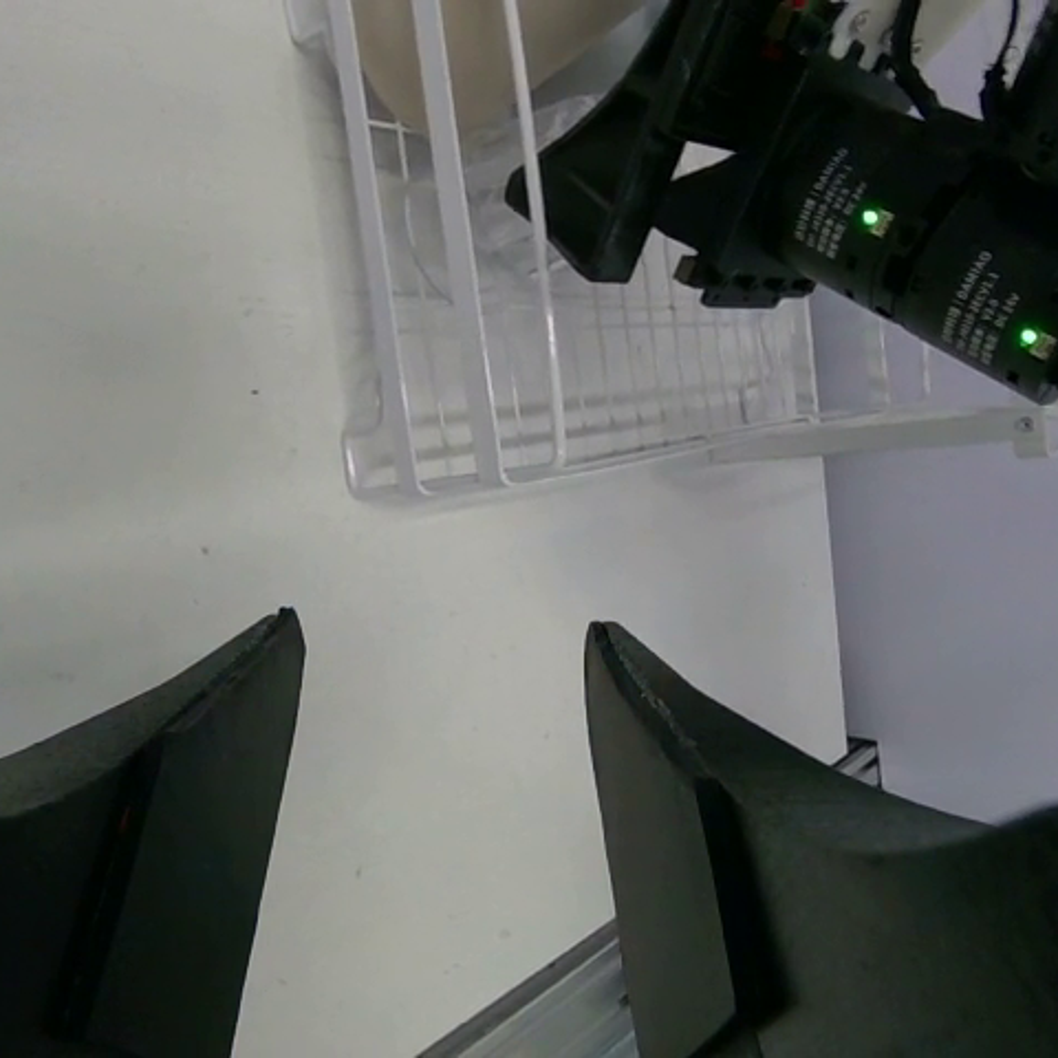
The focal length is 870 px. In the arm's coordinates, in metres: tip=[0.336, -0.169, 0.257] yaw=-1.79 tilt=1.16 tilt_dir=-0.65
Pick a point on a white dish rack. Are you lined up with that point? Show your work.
White dish rack: pixel (525, 373)
Going straight down, the gripper lands at: (19, 626)
Error right in the picture ≈ 0.269 m
Error up in the picture ≈ 0.153 m
Picture right, in the arm's axes = (cos(yaw), sin(yaw)) = (cos(-1.79), sin(-1.79)) = (-0.217, -0.976)
Picture up, in the arm's axes = (-sin(yaw), cos(yaw)) = (0.976, -0.217)
Move = error right · picture right + error up · picture up = 0.269 · (-0.217, -0.976) + 0.153 · (0.976, -0.217) = (0.091, -0.296) m
New position = tip + move = (0.336, -0.169) + (0.091, -0.296) = (0.427, -0.465) m
Length of the move = √(0.091² + (-0.296)²) = 0.310 m
Lined up (within 0.02 m)? 0.310 ≥ 0.02, so no
